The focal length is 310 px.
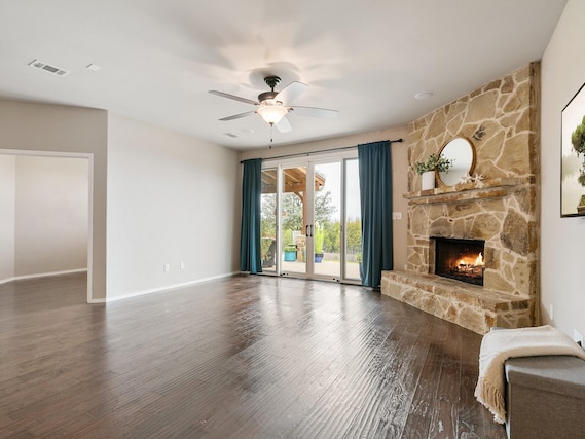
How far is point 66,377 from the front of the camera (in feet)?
7.86

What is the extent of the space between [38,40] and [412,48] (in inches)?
139

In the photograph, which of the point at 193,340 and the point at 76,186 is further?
the point at 76,186

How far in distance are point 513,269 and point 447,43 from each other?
252 cm

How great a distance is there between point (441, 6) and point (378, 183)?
3.41 m

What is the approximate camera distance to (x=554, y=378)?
1603 millimetres

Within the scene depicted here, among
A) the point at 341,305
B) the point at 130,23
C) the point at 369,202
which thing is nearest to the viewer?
the point at 130,23

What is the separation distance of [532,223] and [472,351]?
154cm

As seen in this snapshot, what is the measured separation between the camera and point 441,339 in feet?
10.6

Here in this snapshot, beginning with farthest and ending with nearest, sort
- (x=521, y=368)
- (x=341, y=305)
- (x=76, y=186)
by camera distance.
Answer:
(x=76, y=186), (x=341, y=305), (x=521, y=368)

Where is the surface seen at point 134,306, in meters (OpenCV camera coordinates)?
(-2.28, 1.26, 4.42)

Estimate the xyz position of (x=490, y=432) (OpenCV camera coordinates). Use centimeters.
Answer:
(116, 125, 181)

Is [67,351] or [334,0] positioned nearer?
[334,0]

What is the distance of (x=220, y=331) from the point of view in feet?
11.3

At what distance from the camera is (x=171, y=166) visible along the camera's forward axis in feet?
18.8

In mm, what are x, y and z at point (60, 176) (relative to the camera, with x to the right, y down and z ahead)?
(-5452, -1015, 7208)

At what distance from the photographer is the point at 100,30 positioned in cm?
270

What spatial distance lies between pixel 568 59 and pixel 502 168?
1.39 m

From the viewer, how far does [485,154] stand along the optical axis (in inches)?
152

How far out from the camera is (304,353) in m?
2.89

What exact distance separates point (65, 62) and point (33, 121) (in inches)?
69.8

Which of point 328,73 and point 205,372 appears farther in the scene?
point 328,73

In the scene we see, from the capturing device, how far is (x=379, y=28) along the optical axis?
105 inches
